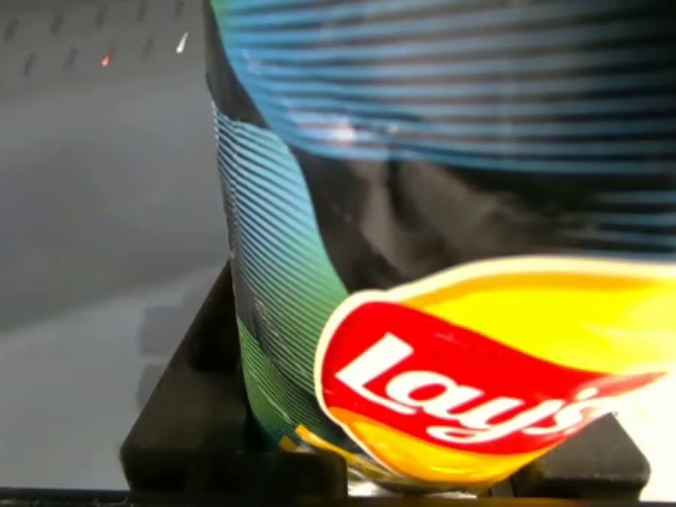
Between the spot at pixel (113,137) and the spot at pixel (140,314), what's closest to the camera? The spot at pixel (140,314) is nearer.
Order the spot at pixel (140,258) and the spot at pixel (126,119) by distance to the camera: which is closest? That's the spot at pixel (140,258).
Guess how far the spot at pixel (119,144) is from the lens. The depth is 26.8 centimeters.
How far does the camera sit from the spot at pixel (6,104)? It's 26.4 centimeters away.
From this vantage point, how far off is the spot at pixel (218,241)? Its depth is about 25.2 centimeters.
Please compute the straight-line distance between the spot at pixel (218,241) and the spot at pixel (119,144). About 8.8 centimeters.
